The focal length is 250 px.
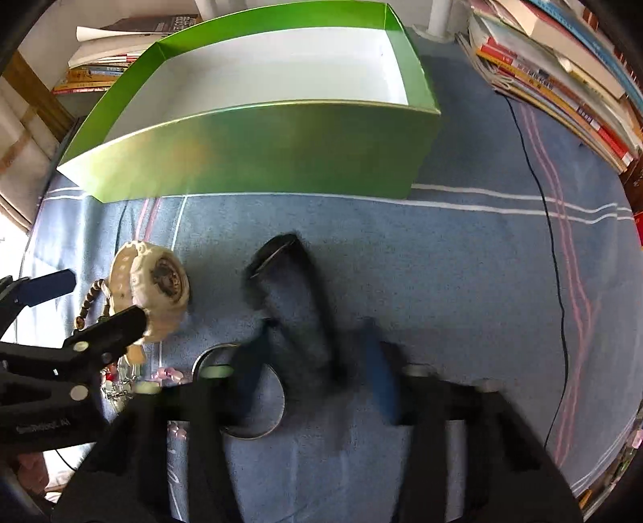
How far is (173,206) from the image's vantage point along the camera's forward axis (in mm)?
164

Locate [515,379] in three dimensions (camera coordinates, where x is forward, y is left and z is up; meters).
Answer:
(0.109, -0.128, -0.077)

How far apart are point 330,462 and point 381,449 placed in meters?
0.030

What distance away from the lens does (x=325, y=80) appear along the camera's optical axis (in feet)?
0.618

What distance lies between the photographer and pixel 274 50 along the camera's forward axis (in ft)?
0.654

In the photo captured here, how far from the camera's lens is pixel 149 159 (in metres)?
0.118

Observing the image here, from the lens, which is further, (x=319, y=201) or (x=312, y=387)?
(x=319, y=201)

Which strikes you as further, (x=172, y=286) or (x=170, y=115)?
(x=170, y=115)

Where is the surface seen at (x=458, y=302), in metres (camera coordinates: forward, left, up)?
(0.129, -0.083, -0.024)

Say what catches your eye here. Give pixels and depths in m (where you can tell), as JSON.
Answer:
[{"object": "box", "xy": [257, 157], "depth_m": 0.121}, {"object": "silver bangle", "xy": [249, 422]}, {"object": "black cable", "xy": [551, 241]}, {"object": "black watch", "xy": [297, 290], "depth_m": 0.139}]

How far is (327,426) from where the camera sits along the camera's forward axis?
0.380 feet

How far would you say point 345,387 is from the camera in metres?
0.122

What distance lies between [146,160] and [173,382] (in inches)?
5.61

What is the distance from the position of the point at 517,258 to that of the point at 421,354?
0.098 meters

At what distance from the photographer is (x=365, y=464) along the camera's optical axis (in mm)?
106

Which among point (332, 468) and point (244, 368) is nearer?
point (244, 368)

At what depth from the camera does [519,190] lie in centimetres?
14.3

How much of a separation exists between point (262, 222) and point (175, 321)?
0.273 feet
